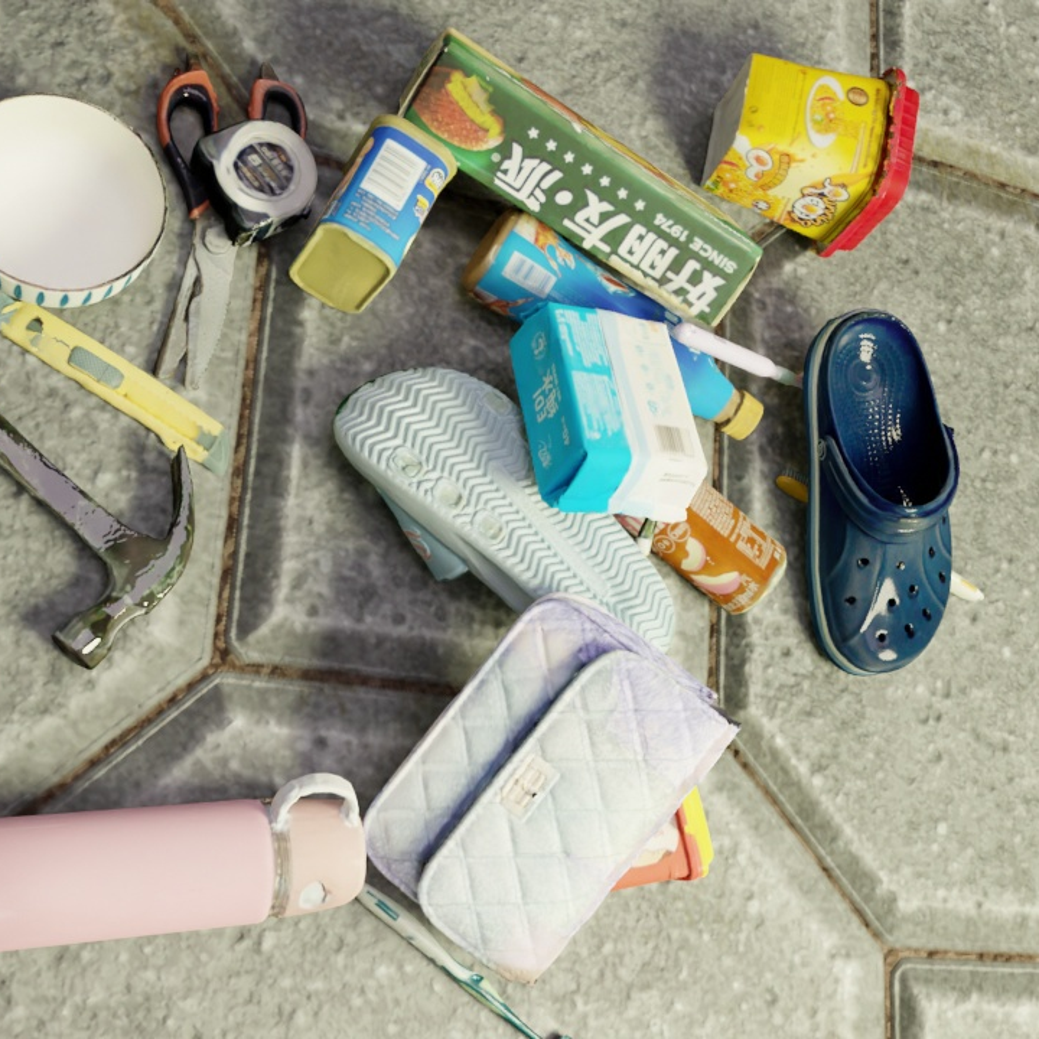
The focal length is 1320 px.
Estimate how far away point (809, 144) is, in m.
0.90
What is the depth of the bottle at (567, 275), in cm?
87.6
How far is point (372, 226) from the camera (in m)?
0.77
